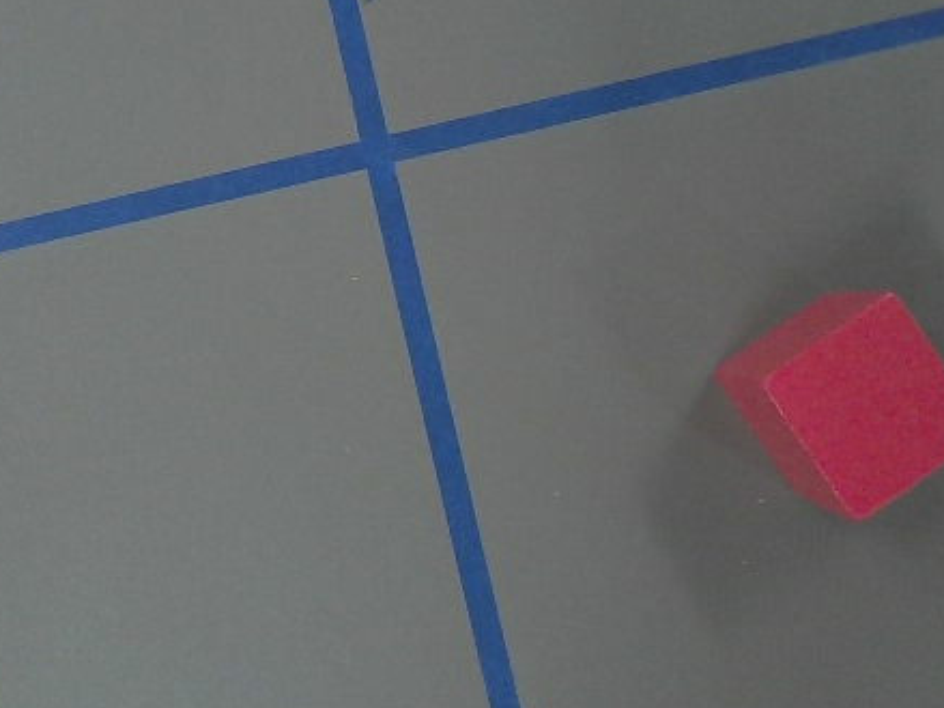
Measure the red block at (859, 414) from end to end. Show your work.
Actual size: about 6.3 cm
Edges: (795, 317), (908, 487)
Size in pixels = sqrt((908 - 795)^2 + (487 - 317)^2) = 204 px
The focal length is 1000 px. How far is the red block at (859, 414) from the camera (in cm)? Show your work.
Distance from the camera = focal length * actual size / size in pixels = 1000 * 6.3 / 204 = 30.9 cm
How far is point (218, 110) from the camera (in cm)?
35.8
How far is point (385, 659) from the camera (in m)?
0.347
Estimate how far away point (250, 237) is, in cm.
35.5
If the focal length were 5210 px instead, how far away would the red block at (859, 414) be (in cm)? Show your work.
Distance from the camera = focal length * actual size / size in pixels = 5210 * 6.3 / 204 = 160.9 cm
